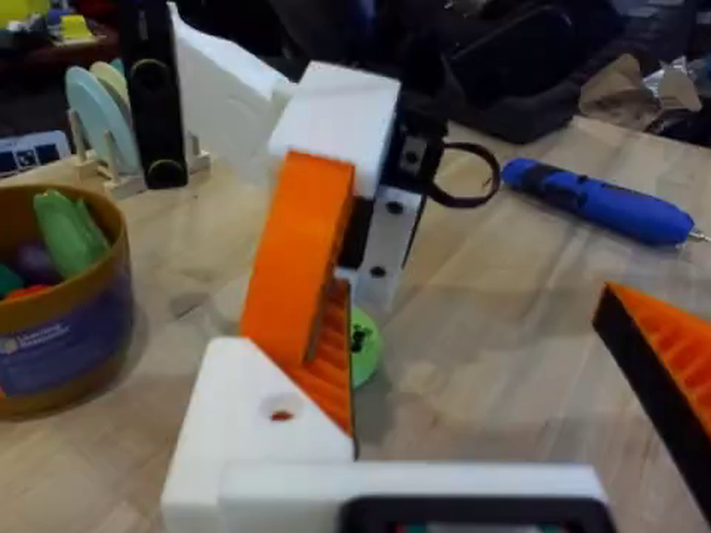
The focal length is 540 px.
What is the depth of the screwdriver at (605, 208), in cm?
55.3
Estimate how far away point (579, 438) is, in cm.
35.8
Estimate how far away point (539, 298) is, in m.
0.480
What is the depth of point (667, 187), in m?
0.695
